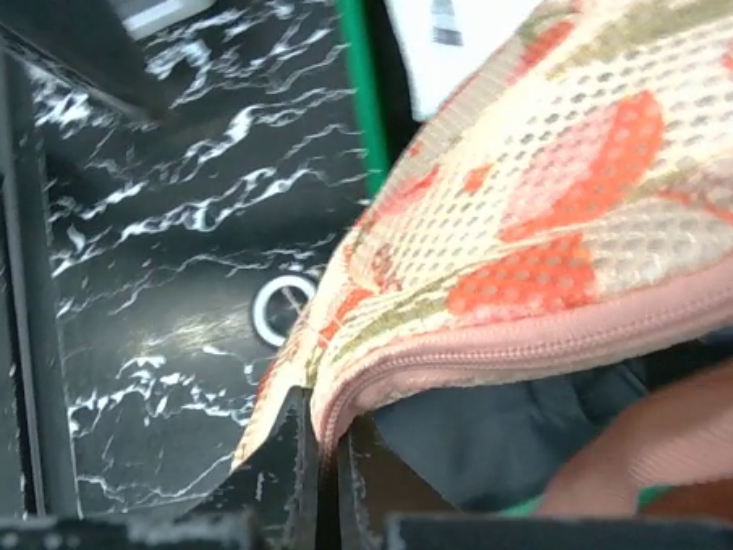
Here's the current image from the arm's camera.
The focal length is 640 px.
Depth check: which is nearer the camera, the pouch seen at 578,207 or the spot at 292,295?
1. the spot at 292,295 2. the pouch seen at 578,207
2
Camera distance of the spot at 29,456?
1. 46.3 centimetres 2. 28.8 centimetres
1
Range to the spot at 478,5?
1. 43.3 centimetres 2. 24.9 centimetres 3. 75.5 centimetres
1
